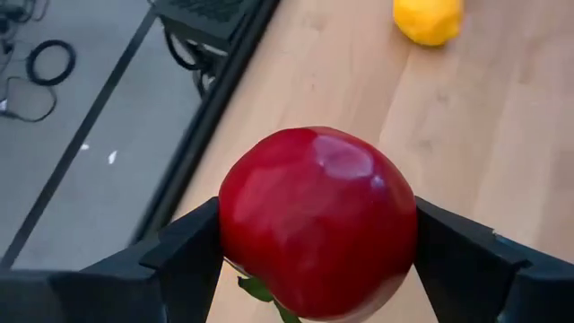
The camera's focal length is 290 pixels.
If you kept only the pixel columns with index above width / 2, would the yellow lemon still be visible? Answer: yes
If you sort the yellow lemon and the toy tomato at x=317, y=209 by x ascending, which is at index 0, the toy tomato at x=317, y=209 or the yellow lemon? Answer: the toy tomato
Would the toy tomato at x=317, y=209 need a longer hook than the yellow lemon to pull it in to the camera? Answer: no
